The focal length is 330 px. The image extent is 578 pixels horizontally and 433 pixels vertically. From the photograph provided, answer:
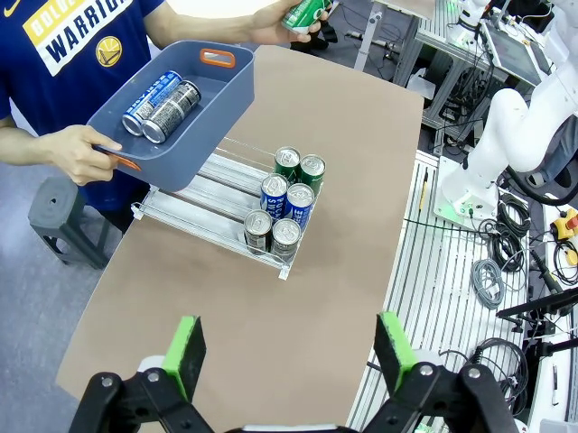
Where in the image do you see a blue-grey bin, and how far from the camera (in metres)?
[227,90], 0.469 metres

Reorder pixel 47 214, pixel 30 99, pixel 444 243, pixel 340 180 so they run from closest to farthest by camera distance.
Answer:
pixel 30 99
pixel 340 180
pixel 444 243
pixel 47 214

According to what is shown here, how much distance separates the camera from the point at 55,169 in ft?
5.637

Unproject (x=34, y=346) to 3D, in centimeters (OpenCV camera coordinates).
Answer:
(-135.1, 67.4, 123.4)

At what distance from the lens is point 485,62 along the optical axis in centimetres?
146.9

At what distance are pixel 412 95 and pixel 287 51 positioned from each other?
44.9 centimetres

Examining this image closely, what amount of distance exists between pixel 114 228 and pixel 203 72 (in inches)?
52.73

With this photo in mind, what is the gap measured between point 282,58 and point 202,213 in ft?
2.033

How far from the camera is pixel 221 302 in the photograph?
0.641 metres

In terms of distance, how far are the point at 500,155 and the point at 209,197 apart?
77.5cm

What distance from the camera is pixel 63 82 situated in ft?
1.486

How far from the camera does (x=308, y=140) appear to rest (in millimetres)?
847

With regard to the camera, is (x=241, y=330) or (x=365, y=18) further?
(x=365, y=18)

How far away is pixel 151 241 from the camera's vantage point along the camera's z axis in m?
0.681

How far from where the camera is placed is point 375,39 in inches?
101.99

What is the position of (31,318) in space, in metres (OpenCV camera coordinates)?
(-1.407, 0.541, 1.298)

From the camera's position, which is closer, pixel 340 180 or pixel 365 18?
pixel 340 180

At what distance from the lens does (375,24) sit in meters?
1.528

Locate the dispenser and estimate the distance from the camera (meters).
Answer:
[206, 191], 0.742 meters
